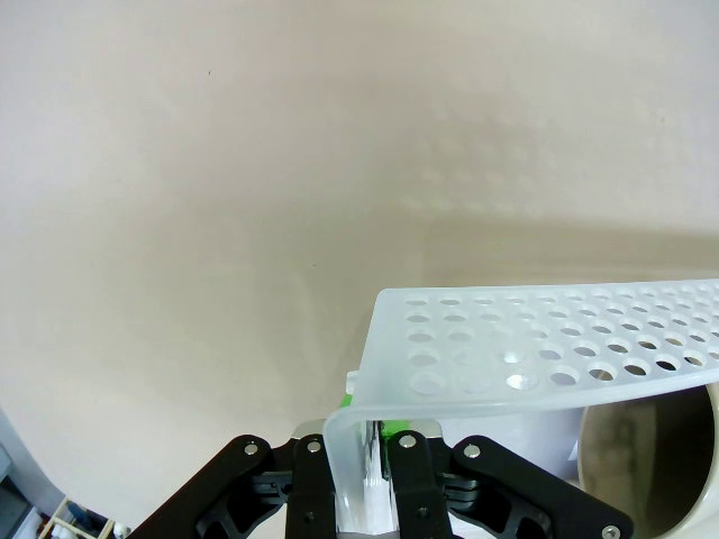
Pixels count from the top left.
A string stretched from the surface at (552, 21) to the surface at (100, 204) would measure 21.3 cm.
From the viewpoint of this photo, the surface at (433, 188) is 15.1 cm away.
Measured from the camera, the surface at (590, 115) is 12.8 cm away.
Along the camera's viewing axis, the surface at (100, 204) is 17.1 cm out.
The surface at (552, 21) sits 11.5 cm from the camera.
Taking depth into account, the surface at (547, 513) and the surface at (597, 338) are 5.9 cm apart.
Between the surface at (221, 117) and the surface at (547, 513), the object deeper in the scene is the surface at (221, 117).
